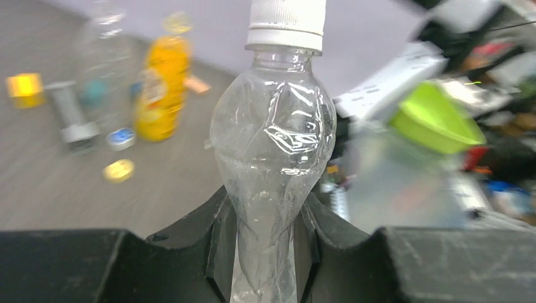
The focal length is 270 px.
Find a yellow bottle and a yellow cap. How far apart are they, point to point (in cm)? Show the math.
Yellow bottle: at (164, 74), depth ≈ 39.4 cm
Yellow cap: at (117, 172), depth ≈ 40.2 cm
Gap across the image ≈ 16.0 cm
Depth gap = 40.2 - 39.4 = 0.8 cm
Distance = √(gap across the image² + depth gap²) = √(16.0² + 0.8²) = 16.0 cm
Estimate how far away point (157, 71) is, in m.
0.390
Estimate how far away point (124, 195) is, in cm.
38.7
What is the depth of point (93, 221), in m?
0.349
